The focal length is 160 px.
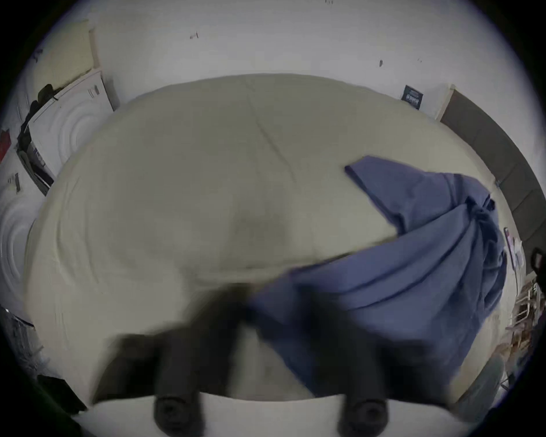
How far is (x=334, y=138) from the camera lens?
211 millimetres

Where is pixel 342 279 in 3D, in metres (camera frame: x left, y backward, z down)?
(-0.054, -0.115, 0.048)

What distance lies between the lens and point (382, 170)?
17.4cm

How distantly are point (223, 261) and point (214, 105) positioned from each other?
1.084 feet

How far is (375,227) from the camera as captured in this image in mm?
136

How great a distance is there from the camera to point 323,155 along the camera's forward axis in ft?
0.61

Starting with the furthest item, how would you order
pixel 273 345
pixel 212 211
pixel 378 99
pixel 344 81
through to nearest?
pixel 344 81 → pixel 378 99 → pixel 212 211 → pixel 273 345

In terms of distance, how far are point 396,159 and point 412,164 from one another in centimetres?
3.9

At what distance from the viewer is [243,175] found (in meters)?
0.16

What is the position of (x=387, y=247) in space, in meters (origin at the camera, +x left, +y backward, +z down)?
(-0.103, -0.123, 0.026)

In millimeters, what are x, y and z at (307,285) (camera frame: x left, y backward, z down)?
(-26, -112, 49)

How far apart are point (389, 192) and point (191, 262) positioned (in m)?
0.21

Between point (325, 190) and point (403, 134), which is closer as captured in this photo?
point (325, 190)

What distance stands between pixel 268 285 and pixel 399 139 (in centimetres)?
36.1

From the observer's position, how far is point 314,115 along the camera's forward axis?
0.25 metres

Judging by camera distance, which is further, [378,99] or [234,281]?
[378,99]

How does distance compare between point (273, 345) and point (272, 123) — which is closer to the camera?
point (273, 345)

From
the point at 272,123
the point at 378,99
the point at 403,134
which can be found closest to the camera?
the point at 272,123

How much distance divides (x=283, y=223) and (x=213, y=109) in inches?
11.37

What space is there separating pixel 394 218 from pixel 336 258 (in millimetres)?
86

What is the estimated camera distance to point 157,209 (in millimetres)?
141

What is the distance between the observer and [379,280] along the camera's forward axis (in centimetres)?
11.8

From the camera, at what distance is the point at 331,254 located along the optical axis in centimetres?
12.4
